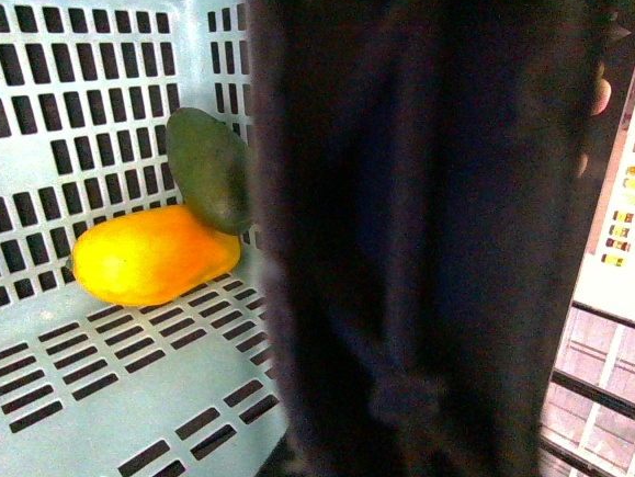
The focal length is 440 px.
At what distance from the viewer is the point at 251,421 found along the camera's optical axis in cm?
23.6

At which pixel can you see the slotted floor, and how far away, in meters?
(80,385), 0.247 meters

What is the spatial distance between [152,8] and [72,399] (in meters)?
0.243

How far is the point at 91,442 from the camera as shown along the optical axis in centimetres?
21.8

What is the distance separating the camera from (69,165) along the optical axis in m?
0.275

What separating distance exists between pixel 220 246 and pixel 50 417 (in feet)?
0.466

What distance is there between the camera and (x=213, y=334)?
0.290 metres

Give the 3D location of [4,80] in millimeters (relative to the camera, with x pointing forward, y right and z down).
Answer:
(239, -172, -87)

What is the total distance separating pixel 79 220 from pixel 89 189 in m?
0.022

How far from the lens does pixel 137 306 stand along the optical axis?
1.012 feet

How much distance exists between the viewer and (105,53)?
0.271 m

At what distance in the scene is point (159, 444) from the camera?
22.1 cm

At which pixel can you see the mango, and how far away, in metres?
(150, 256), 0.281 metres

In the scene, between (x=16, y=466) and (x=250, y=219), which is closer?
(x=16, y=466)

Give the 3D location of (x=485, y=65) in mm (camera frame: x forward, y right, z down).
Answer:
(68, 26, -27)

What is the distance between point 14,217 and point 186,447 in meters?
0.171

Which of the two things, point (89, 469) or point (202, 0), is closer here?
point (89, 469)

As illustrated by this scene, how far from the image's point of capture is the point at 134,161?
0.303 m

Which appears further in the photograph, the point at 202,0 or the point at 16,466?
the point at 202,0
